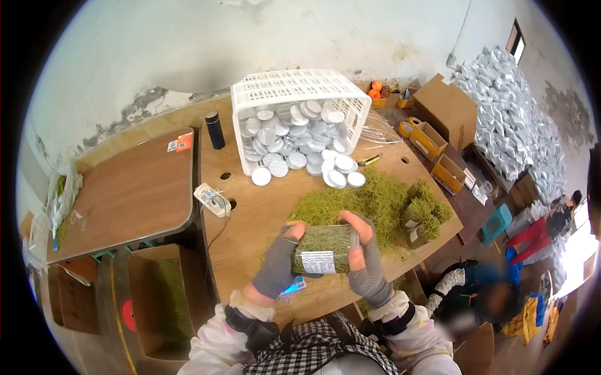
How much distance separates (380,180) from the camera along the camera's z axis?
82.6cm

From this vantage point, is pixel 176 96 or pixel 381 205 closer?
pixel 381 205

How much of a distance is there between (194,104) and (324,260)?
3.905ft

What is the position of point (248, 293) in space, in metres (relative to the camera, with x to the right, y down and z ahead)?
(-0.102, 0.166, 0.272)

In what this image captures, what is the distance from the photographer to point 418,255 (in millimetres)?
709

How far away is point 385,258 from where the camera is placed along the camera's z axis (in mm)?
691

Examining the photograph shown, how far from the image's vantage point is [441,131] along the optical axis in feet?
4.255

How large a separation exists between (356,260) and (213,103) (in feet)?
3.872

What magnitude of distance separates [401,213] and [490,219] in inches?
73.26

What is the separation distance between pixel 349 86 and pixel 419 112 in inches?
42.77

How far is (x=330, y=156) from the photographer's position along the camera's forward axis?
885 millimetres

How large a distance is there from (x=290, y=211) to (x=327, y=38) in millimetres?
1100

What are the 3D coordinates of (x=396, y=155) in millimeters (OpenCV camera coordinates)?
(501, -213, 1032)

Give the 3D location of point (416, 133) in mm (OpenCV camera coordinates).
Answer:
(720, -401, 1132)

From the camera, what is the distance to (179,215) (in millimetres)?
676

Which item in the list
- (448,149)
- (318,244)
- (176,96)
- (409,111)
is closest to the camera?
(318,244)

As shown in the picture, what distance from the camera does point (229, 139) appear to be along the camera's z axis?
3.164ft

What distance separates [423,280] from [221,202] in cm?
161.6

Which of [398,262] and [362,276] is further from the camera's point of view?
[398,262]

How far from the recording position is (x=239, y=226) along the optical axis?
2.233 feet

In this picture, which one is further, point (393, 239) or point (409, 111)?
point (409, 111)

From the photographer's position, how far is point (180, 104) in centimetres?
88.6

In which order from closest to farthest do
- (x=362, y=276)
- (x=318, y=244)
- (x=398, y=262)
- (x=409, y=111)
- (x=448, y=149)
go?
(x=362, y=276)
(x=318, y=244)
(x=398, y=262)
(x=448, y=149)
(x=409, y=111)
